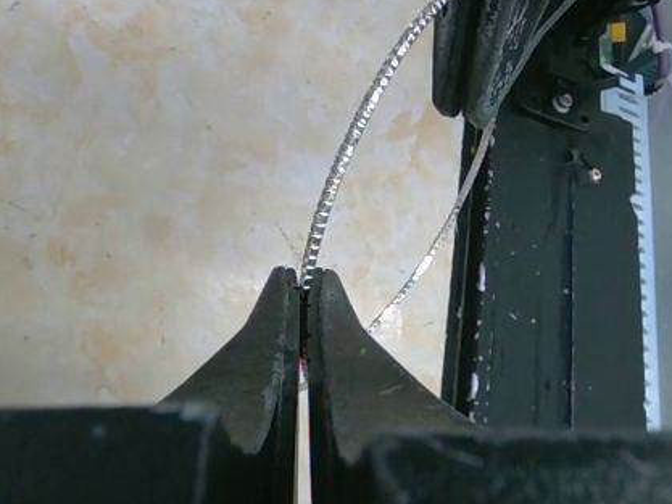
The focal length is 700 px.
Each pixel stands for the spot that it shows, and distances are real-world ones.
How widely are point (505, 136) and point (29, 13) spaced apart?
293mm

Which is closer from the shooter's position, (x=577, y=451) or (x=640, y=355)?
(x=577, y=451)

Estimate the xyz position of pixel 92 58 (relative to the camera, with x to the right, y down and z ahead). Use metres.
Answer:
(-0.130, -0.103, 0.359)

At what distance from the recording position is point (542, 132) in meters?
0.464

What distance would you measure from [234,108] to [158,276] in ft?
0.349

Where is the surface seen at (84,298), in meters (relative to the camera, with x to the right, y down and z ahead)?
(-0.117, 0.022, 0.322)

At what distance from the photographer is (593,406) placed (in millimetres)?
409

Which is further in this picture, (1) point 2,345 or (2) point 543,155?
(2) point 543,155

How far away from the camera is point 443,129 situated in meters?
0.438

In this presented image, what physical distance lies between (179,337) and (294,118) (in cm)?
14.3

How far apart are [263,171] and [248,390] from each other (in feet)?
0.990

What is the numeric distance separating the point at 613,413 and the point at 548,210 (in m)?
0.126

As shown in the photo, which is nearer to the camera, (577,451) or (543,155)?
(577,451)

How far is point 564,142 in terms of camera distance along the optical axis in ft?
1.535

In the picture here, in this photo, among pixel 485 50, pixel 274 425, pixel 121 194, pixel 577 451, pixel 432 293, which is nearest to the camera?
pixel 577 451

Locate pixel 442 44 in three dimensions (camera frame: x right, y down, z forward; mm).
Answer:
(24, -48, 159)

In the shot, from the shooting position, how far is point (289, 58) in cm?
40.9

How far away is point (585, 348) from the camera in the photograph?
0.419 m

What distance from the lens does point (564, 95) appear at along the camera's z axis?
46.9 centimetres

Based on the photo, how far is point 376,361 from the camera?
9.7 centimetres

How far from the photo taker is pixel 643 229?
47.2 cm

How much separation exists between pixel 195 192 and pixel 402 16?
19.6 cm

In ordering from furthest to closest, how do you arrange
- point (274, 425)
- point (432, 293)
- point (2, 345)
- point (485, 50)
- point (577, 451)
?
1. point (432, 293)
2. point (2, 345)
3. point (485, 50)
4. point (274, 425)
5. point (577, 451)
